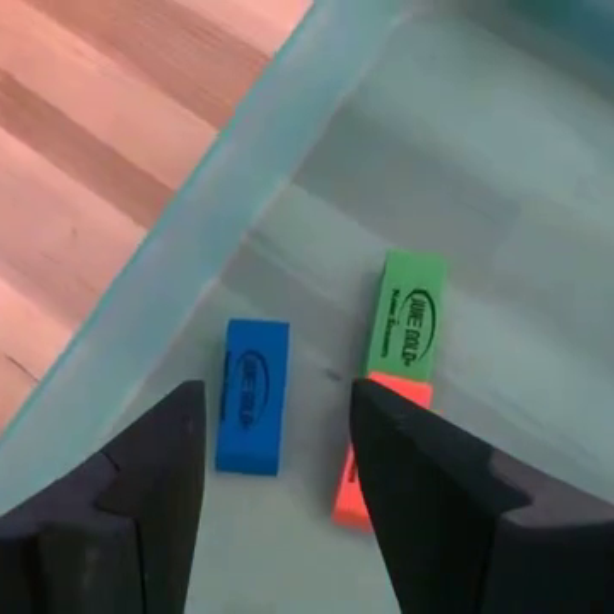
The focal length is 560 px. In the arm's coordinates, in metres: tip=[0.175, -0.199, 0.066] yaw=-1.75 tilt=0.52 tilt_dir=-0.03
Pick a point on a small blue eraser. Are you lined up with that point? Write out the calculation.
Small blue eraser: at (258, 340)
Spot straight below the gripper: (285, 400)
Error right in the image ~ -0.008 m
Error up in the image ~ 0.019 m
Image right, in the arm's axes = (cos(yaw), sin(yaw)) = (cos(-1.75), sin(-1.75)) = (-0.178, -0.984)
Image up, in the arm's axes = (-sin(yaw), cos(yaw)) = (0.984, -0.178)
Move = error right * image right + error up * image up = -0.008 * (-0.178, -0.984) + 0.019 * (0.984, -0.178) = (0.020, 0.004) m
Goal = tip + move = (0.175, -0.199) + (0.020, 0.004) = (0.195, -0.195) m
Distance to move = sqrt(0.020**2 + 0.004**2) = 0.02040 m
Lined up (within 0.02 m)? 0.02040 >= 0.02, so no
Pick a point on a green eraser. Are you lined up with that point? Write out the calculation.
Green eraser: at (413, 278)
Spot straight below the gripper: (285, 400)
Error right in the image ~ 0.042 m
Error up in the image ~ 0.039 m
Image right, in the arm's axes = (cos(yaw), sin(yaw)) = (cos(-1.75), sin(-1.75)) = (-0.178, -0.984)
Image up, in the arm's axes = (-sin(yaw), cos(yaw)) = (0.984, -0.178)
Move = error right * image right + error up * image up = 0.042 * (-0.178, -0.984) + 0.039 * (0.984, -0.178) = (0.031, -0.048) m
Goal = tip + move = (0.175, -0.199) + (0.031, -0.048) = (0.206, -0.247) m
Distance to move = sqrt(0.031**2 + (-0.048)**2) = 0.057 m
Lined up (within 0.02 m)? 0.057 >= 0.02, so no
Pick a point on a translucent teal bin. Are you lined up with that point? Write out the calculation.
Translucent teal bin: at (417, 139)
Spot straight below the gripper: (285, 400)
Error right in the image ~ 0.047 m
Error up in the image ~ 0.090 m
Image right, in the arm's axes = (cos(yaw), sin(yaw)) = (cos(-1.75), sin(-1.75)) = (-0.178, -0.984)
Image up, in the arm's axes = (-sin(yaw), cos(yaw)) = (0.984, -0.178)
Move = error right * image right + error up * image up = 0.047 * (-0.178, -0.984) + 0.090 * (0.984, -0.178) = (0.080, -0.062) m
Goal = tip + move = (0.175, -0.199) + (0.080, -0.062) = (0.255, -0.261) m
Distance to move = sqrt(0.080**2 + (-0.062)**2) = 0.101 m
Lined up (within 0.02 m)? 0.101 >= 0.02, so no
